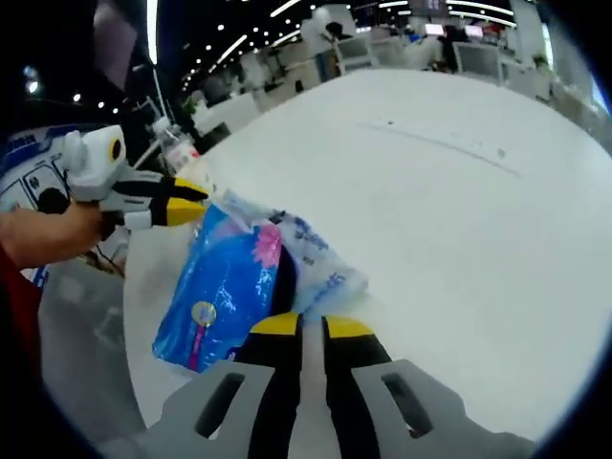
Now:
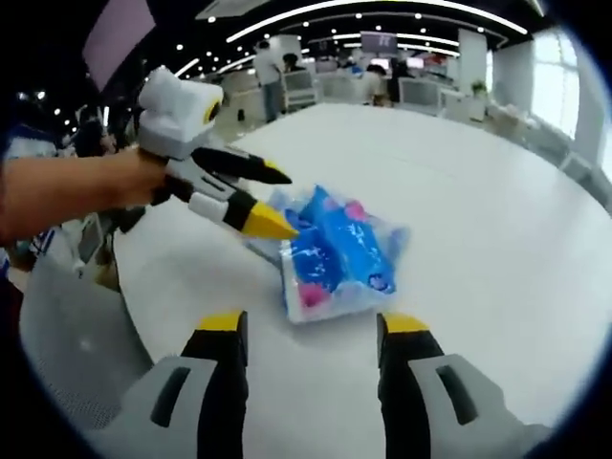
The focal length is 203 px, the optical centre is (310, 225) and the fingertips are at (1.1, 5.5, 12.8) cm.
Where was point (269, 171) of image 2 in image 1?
[179, 188]
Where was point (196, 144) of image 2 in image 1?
[112, 181]
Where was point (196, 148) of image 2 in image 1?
[114, 183]
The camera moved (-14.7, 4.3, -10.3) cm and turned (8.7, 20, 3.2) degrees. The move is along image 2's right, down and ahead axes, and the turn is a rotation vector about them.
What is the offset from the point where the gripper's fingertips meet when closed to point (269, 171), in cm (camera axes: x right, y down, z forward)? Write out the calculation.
Match in image 1: (179, 188)
Lens distortion: too large to triangulate
Depth by eye ≈ 22.0 cm
Right of the camera ≈ -4.6 cm
Down from the camera ≈ -6.1 cm
From the fingertips = (right, down, depth) − fingertips = (-4.6, -6.1, 22.0) − (1.1, 5.5, 12.8) = (-5.7, -11.6, 9.2) cm
Would closing now pinch that exact spot? no
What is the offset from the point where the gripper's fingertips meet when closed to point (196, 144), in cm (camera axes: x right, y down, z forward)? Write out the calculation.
Match in image 1: (112, 181)
Lens distortion: too large to triangulate
Depth by eye ≈ 15.7 cm
Right of the camera ≈ -10.6 cm
Down from the camera ≈ -7.5 cm
From the fingertips = (right, down, depth) − fingertips = (-10.6, -7.5, 15.7) − (1.1, 5.5, 12.8) = (-11.7, -13.0, 2.9) cm
Would closing now pinch that exact spot? no
